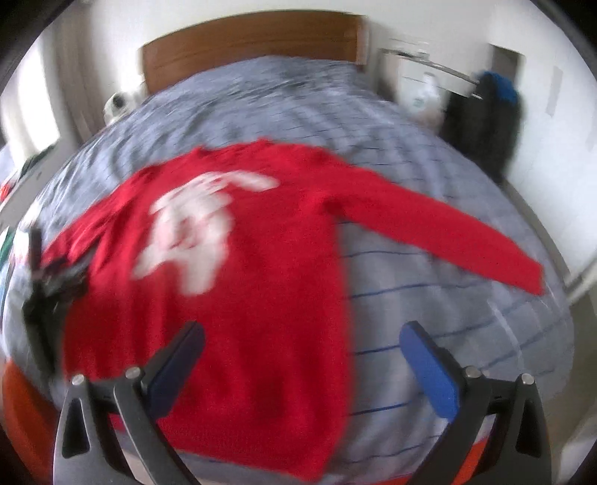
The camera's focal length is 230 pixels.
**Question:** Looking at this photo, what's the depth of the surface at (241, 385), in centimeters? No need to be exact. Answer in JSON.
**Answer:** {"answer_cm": 16}

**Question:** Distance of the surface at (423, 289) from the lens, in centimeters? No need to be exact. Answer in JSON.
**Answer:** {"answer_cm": 20}

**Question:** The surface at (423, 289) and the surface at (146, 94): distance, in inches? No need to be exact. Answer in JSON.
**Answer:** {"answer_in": 90}

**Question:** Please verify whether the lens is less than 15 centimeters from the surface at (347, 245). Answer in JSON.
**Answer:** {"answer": false}

